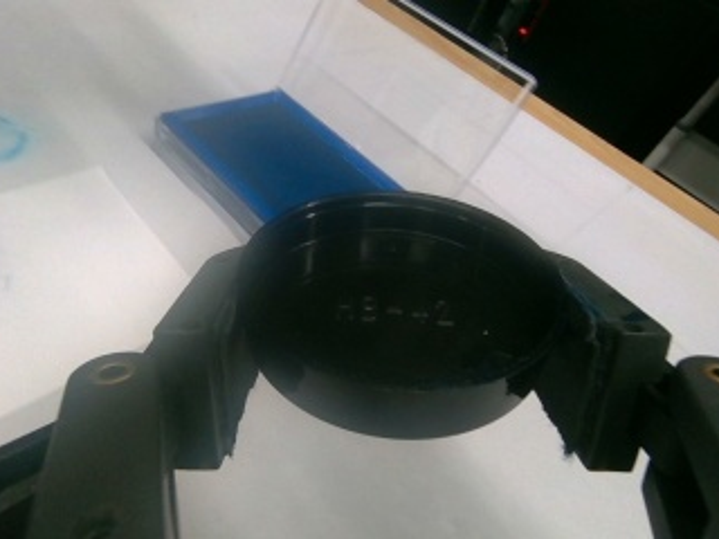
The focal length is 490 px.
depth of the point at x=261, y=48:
38 centimetres
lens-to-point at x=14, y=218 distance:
20 centimetres
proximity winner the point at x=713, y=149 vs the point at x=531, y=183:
the point at x=531, y=183
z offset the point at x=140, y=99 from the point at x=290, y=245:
18 centimetres
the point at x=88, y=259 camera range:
20 centimetres
